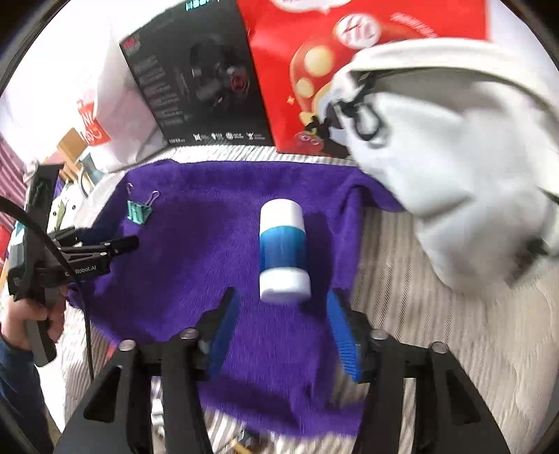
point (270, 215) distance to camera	17cm
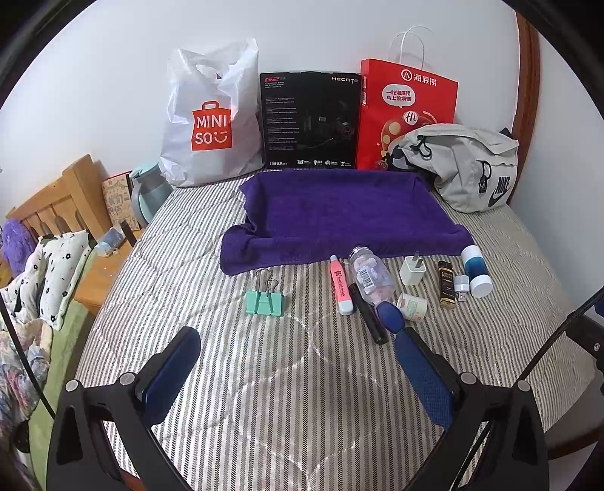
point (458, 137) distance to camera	31cm
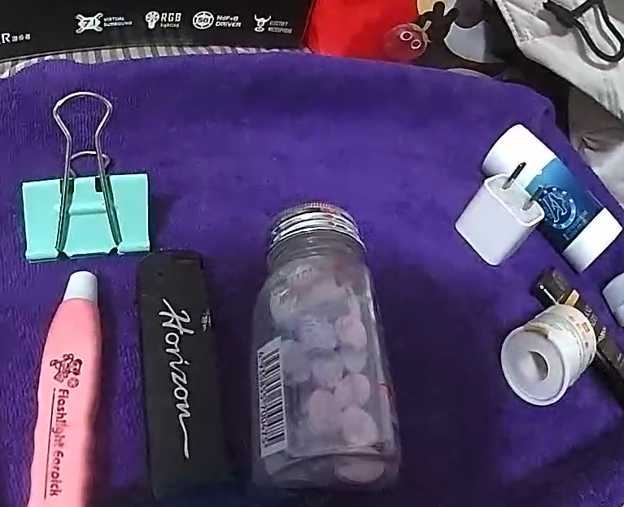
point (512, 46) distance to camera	33cm
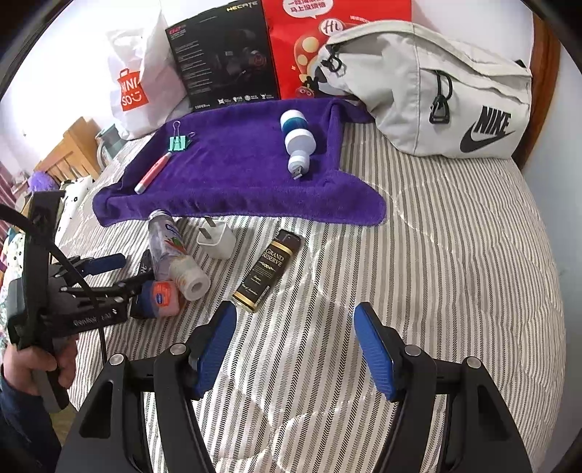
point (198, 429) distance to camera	4cm
